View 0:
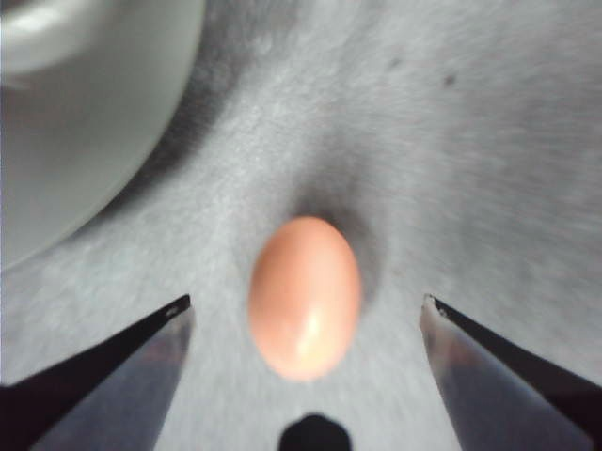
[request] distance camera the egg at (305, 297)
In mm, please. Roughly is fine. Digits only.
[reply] 152
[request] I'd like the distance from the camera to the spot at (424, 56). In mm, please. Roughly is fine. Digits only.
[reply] 186
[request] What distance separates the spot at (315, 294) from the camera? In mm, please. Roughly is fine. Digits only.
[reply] 152
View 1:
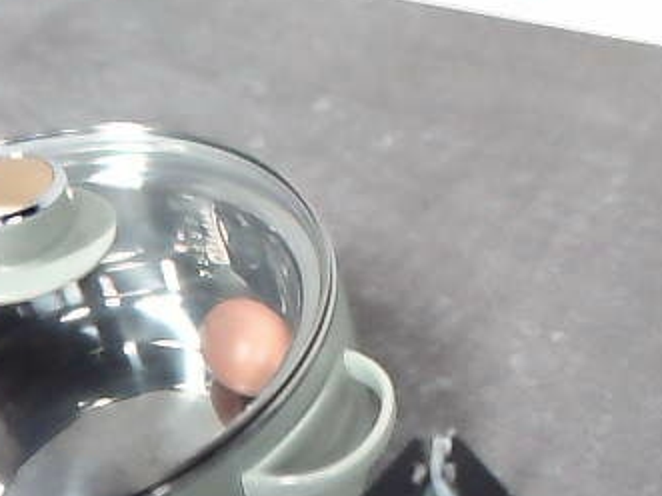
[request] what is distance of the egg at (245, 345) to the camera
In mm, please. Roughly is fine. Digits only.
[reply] 442
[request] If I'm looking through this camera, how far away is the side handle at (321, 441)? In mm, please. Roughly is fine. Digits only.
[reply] 354
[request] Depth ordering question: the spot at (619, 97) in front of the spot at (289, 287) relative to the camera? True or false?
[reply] False
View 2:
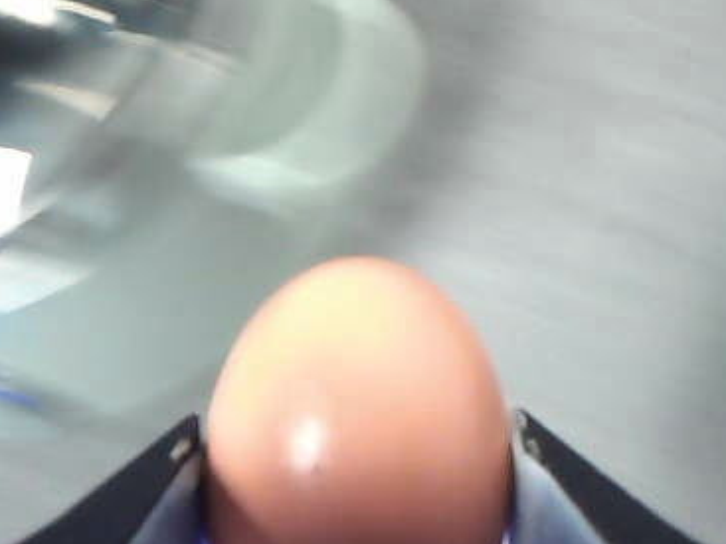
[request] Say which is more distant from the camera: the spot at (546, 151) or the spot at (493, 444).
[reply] spot at (546, 151)
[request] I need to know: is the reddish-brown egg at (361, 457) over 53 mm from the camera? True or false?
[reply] True
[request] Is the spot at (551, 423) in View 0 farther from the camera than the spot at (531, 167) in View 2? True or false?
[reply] False
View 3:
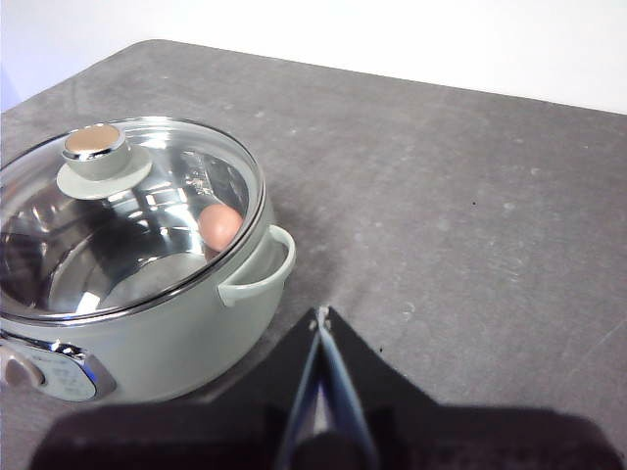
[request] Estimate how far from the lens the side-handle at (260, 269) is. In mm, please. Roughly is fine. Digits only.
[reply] 346
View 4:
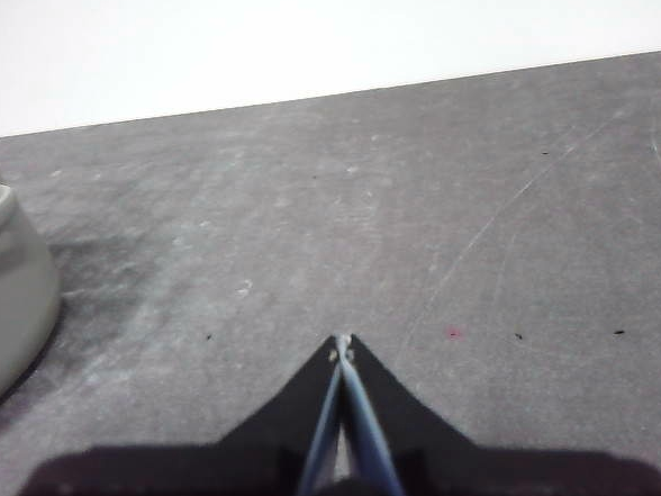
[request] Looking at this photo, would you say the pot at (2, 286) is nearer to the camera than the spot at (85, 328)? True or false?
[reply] True
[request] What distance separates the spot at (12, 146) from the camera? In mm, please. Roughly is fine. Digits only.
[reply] 822
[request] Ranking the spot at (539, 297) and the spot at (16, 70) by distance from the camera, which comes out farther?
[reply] spot at (16, 70)
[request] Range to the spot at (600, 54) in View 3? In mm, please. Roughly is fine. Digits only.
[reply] 629
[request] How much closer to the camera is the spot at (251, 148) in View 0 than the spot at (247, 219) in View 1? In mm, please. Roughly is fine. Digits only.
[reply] 257
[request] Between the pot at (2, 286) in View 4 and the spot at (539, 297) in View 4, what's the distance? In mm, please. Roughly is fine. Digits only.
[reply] 316
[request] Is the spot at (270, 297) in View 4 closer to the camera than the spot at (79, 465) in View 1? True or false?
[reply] True
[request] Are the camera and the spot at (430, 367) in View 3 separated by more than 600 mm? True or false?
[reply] False
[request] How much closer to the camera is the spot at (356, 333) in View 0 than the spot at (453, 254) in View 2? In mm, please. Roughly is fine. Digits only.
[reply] 179
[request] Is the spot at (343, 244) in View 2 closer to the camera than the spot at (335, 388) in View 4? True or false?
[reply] False
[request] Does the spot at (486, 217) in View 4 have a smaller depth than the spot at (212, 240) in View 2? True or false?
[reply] False
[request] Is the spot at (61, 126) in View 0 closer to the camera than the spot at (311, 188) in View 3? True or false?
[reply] True
